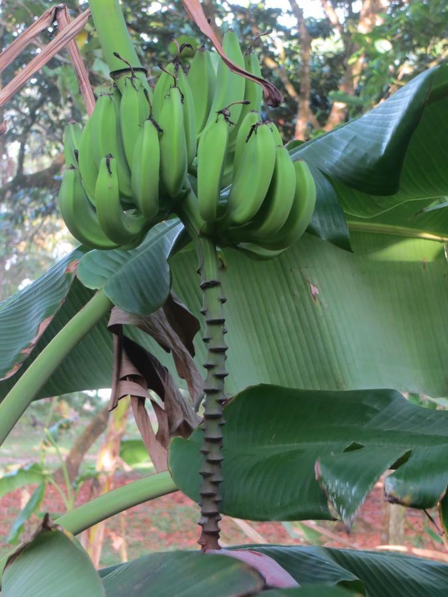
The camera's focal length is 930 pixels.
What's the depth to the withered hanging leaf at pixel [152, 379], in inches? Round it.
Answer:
57 inches
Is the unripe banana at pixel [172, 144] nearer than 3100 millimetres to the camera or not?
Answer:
yes
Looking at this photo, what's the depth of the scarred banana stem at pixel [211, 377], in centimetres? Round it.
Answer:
119 centimetres
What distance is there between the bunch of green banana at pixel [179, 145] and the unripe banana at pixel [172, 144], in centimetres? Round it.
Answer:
1 centimetre
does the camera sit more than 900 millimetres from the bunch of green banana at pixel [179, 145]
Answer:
yes
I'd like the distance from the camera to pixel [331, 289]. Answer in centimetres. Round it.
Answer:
175 centimetres
